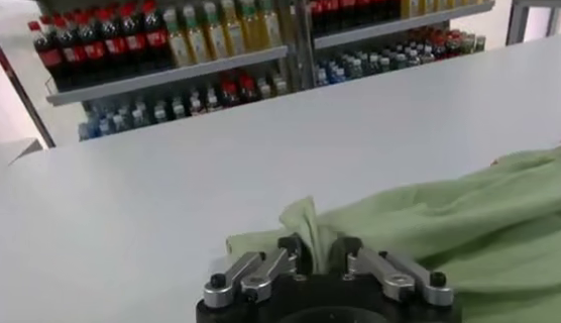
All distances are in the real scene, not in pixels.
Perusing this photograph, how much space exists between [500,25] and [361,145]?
2.21 metres

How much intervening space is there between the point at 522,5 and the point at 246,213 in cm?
147.6

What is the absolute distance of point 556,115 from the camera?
1.266 feet

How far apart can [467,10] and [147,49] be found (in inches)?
51.69

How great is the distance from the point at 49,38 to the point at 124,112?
0.32 m

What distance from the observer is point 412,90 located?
0.51 meters

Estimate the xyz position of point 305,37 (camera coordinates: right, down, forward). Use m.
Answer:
(0.090, -0.444, 1.189)

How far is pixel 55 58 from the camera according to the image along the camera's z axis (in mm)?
1123

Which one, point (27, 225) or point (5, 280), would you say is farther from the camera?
point (27, 225)

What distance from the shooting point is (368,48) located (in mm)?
1584

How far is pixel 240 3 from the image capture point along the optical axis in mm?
1235

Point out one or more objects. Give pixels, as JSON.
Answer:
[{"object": "shirt", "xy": [499, 215]}]

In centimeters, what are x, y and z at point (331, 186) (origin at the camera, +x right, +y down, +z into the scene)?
(5.2, 2.5, 33.6)

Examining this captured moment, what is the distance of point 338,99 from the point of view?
1.740ft

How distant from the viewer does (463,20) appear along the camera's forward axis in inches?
73.50

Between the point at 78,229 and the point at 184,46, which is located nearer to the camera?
the point at 78,229

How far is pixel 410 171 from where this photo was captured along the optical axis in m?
0.34
